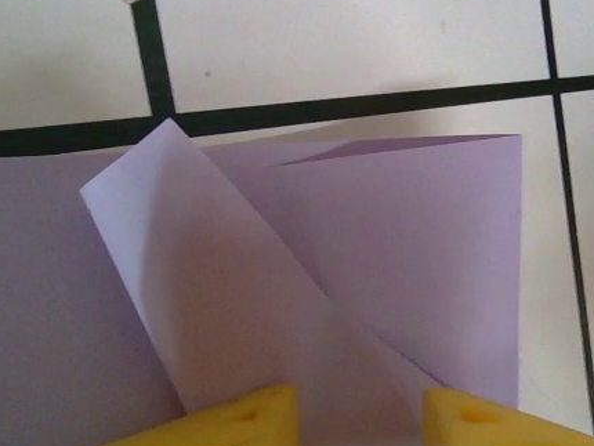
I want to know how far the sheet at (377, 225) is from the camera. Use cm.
9.8
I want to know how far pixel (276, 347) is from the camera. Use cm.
9.1
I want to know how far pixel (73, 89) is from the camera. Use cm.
8.0
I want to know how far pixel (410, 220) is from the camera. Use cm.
10.1
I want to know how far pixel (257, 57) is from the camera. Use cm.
9.4
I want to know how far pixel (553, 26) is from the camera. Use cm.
13.3
